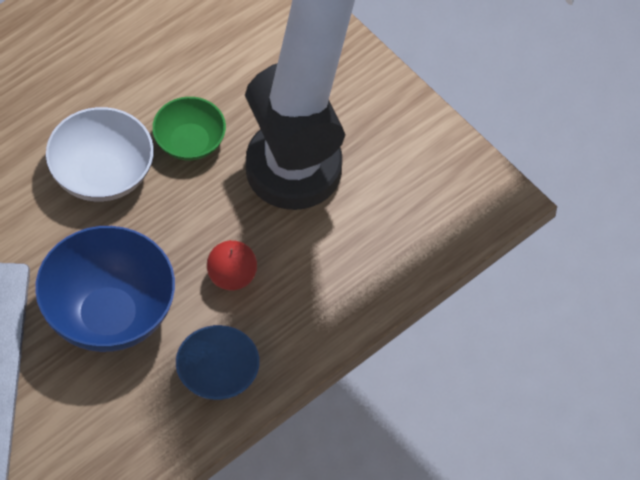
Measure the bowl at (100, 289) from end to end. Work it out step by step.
Real span: about 17.3 cm
Opposite edges: (35, 289), (174, 289)
Apparent span = 174 - 35 = 139 px
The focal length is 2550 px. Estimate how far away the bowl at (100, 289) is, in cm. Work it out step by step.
Depth = focal length * real span / apparent span = 2550 * 17.3 / 139 = 317.4 cm
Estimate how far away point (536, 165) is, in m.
4.306
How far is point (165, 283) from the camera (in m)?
3.225
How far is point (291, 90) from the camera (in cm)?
316.1
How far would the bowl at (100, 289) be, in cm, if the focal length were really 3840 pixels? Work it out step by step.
Depth = focal length * real span / apparent span = 3840 * 17.3 / 139 = 477.9 cm
